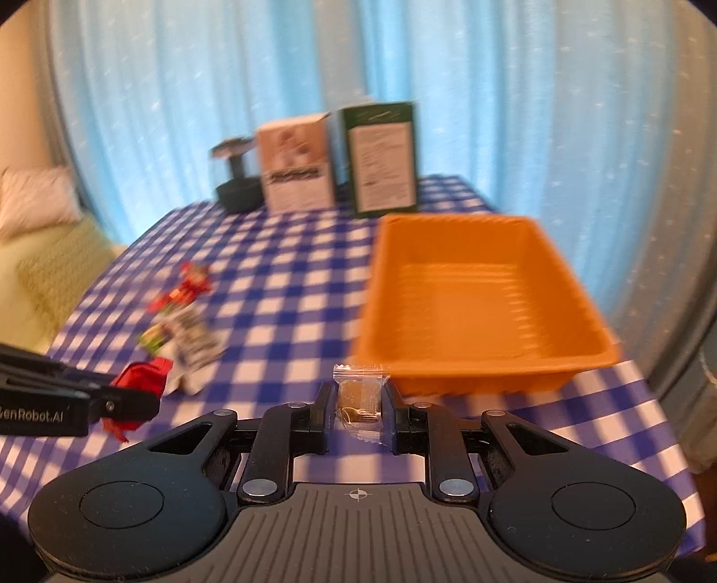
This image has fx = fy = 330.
How far off is the spot at pixel (621, 238) from whoever took this picture?
A) 784 millimetres
B) 1327 millimetres
A) 784 millimetres
Find out if the spot at pixel (452, 187) is farther than 400 millimetres from the camera
A) No
B) Yes
B) Yes
Can you tell how far the spot at pixel (291, 120) is from the camera?
A) 151 millimetres
B) 372 millimetres
C) 584 millimetres
D) 237 millimetres
C) 584 millimetres
